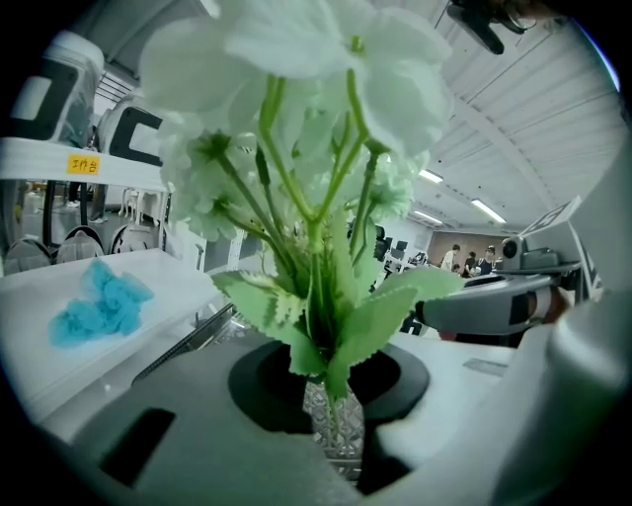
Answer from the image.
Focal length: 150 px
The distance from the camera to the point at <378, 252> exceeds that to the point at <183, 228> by 970 mm.
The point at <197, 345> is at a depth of 270 mm.
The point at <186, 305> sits 403 mm from the camera.
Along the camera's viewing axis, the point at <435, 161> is 2132 mm out.
